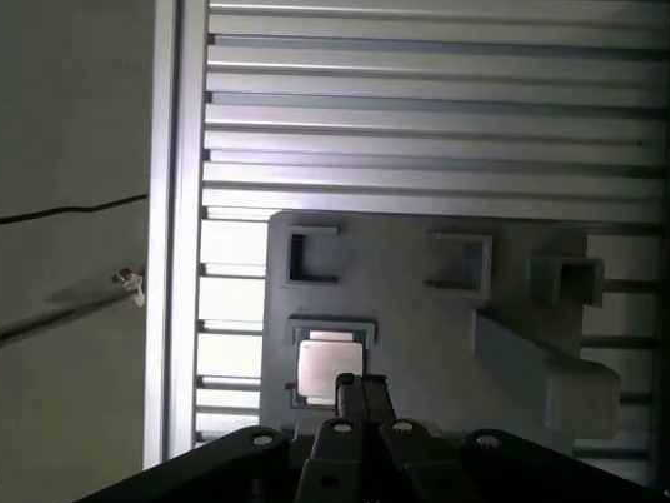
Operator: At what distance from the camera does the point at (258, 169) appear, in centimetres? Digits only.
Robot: 34.0
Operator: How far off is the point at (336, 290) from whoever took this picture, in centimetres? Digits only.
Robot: 33.8
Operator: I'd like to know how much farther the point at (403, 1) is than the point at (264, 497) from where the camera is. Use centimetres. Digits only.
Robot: 22.9
